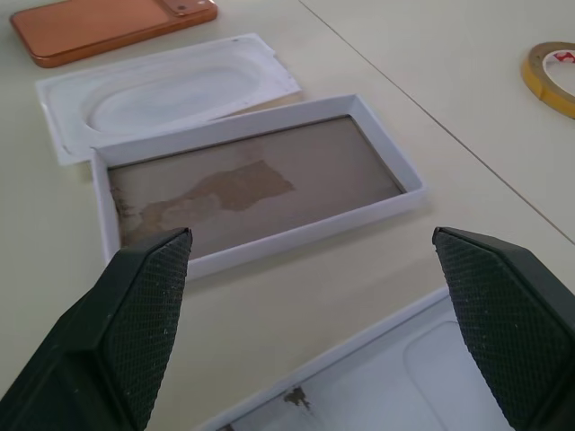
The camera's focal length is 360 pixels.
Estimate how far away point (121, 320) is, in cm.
6.1
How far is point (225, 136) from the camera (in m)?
0.247
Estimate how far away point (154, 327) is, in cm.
7.3
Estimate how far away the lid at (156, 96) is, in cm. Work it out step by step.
True size ≈ 18.5 cm
Endpoints: (48, 124), (281, 66)
Size in pixels = √((281 - 48)² + (124 - 66)²) = 240 px
Depth = focal length × true size / size in pixels = 360 × 18.5 / 240 = 27.8 cm
